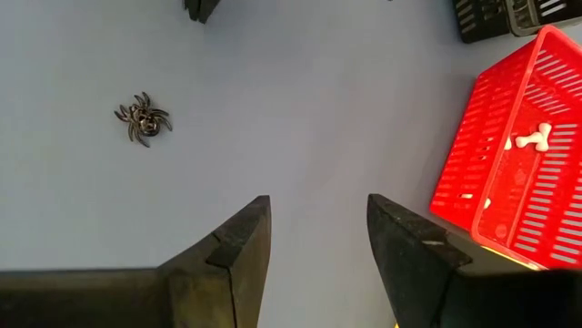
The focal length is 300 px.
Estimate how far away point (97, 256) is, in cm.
17.9
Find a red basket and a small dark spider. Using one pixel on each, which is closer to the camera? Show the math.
Red basket: at (548, 97), depth ≈ 24.3 cm
Small dark spider: at (144, 117), depth ≈ 18.5 cm
Depths: 18.5 < 24.3
Closer to the camera: small dark spider
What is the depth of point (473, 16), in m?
0.222
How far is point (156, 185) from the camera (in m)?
0.188
